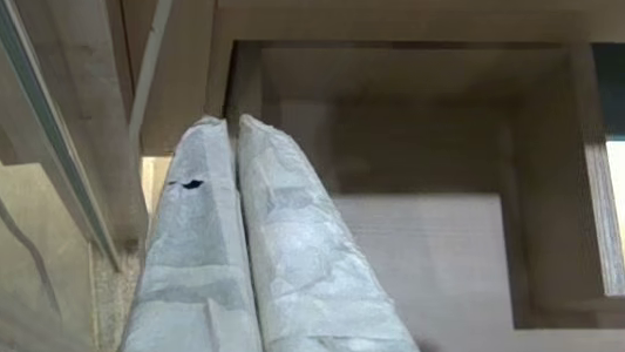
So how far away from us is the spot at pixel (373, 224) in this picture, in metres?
0.690
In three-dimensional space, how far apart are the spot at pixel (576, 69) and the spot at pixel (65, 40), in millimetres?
394
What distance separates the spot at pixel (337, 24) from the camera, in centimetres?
52.7
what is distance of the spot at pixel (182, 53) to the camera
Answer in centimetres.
52.7
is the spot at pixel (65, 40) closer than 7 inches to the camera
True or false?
False
